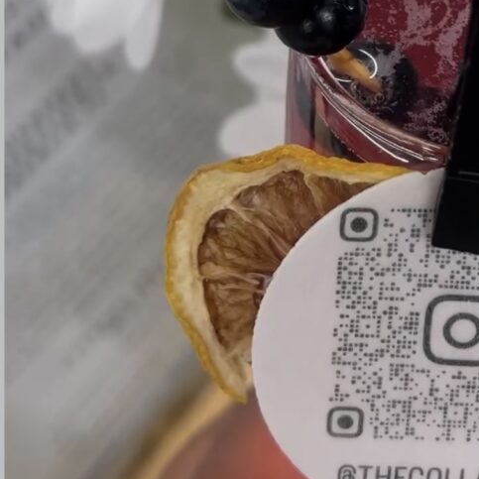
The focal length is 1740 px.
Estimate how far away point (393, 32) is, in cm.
33.6
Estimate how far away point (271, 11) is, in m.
0.273
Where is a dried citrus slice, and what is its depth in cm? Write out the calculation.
Position in the image: (246, 243)
Opposite edges: (186, 335), (304, 150)
Apparent size = √((304 - 186)² + (335 - 150)²) = 219 px
True size ≈ 3.8 cm
Distance from the camera = focal length · true size / apparent size = 1740 · 3.8 / 219 = 30.2 cm
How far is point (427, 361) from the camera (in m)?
0.304
